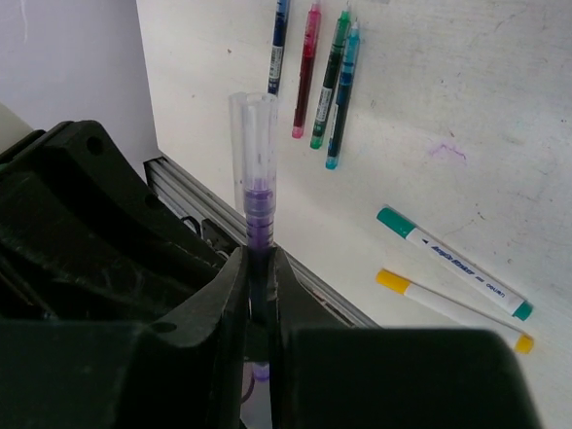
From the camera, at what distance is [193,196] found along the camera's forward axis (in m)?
0.64

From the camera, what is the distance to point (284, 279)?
0.358 feet

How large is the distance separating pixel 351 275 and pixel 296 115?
16.4 centimetres

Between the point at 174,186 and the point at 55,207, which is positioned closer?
the point at 55,207

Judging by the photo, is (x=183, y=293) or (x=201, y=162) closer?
(x=183, y=293)

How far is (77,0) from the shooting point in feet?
1.82

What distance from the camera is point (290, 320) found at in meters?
0.08

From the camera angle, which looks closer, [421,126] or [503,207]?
[503,207]

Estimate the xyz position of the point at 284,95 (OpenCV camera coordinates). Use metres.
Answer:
(-0.002, -0.114, 0.367)

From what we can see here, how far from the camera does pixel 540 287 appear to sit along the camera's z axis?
239 mm

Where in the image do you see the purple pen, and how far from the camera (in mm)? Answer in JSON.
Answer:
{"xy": [259, 213], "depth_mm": 131}

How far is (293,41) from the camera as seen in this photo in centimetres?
33.3

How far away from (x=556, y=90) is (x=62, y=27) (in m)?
0.64

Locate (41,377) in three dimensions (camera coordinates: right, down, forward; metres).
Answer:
(-0.020, 0.014, 0.031)

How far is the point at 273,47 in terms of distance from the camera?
0.34 meters

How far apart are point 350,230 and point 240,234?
0.23 meters

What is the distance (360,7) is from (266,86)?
0.14m

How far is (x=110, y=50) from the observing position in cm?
61.6
